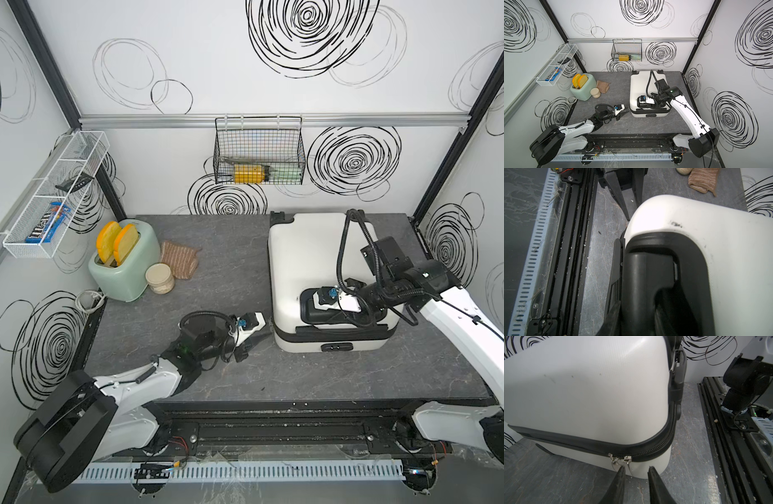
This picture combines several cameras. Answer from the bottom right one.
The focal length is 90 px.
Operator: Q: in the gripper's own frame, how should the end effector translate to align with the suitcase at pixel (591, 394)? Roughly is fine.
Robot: Left by 4 cm / up by 7 cm.
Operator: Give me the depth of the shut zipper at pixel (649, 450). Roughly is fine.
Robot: Approximately 11 cm.
